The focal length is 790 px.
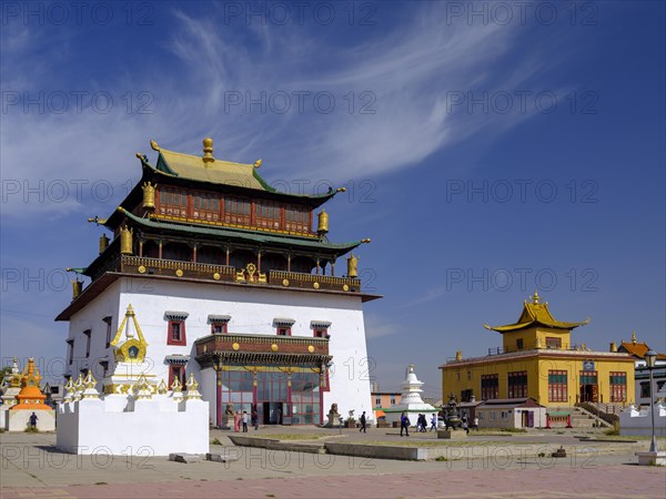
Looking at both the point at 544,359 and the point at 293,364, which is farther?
the point at 544,359

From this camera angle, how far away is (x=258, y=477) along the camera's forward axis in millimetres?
17062

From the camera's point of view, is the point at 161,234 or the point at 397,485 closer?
the point at 397,485

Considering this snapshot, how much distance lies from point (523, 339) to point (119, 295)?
124 feet

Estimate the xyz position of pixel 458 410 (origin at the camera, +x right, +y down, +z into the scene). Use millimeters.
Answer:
(9537, 12226, 59844)

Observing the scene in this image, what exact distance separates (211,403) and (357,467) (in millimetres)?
26854

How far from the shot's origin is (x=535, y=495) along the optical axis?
1421cm

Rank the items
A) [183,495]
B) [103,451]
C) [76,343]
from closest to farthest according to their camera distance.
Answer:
[183,495], [103,451], [76,343]

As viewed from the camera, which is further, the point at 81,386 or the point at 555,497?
the point at 81,386

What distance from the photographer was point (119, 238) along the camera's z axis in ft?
170

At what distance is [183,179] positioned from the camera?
52.5 m

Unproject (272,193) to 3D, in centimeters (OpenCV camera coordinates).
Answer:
(-426, -395, 5572)

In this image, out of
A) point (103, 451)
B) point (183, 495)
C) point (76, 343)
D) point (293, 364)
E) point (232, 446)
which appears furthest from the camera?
point (76, 343)

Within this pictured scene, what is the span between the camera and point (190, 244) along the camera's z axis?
5062cm

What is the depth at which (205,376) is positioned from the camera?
4647 centimetres

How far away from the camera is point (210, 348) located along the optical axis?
45781 mm

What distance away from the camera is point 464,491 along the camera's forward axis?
47.6 feet

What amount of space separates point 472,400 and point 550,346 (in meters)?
8.37

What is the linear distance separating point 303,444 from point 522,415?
108ft

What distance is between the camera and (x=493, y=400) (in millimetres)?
60156

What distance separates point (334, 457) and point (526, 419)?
3529 cm

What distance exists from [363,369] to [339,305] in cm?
465

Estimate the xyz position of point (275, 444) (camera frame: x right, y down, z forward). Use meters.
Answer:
(-1.93, 6.58, 26.69)
